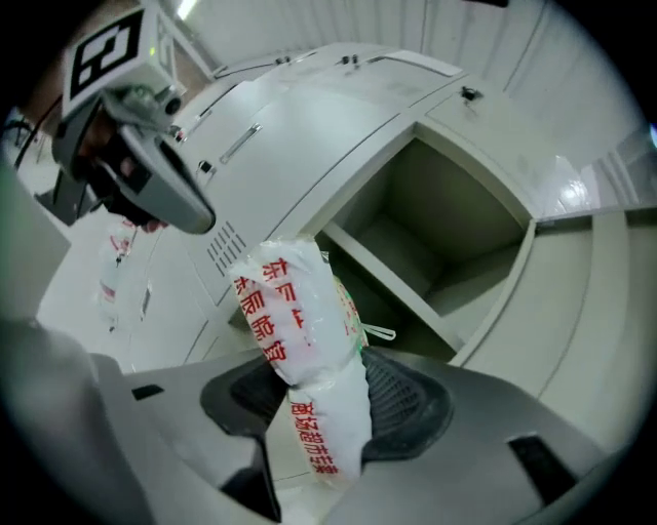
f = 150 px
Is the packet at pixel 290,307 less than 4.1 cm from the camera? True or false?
false
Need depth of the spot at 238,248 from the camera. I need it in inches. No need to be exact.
8
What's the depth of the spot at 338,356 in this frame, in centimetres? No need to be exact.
8
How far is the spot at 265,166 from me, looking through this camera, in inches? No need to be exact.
8
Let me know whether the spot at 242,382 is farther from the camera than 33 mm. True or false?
true
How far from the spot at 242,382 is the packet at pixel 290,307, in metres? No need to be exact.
0.04
